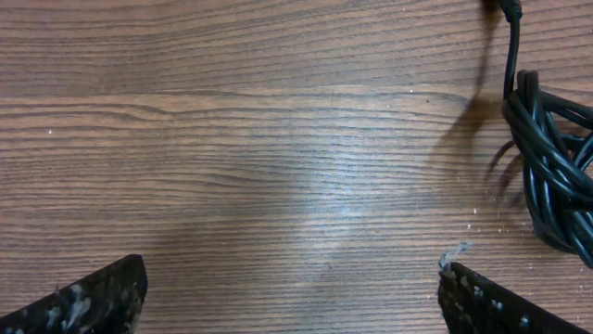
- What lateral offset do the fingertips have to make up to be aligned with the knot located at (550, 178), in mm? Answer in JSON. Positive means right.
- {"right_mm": 118}
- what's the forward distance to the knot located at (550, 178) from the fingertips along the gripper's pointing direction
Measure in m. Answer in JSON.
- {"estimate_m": 0.051}
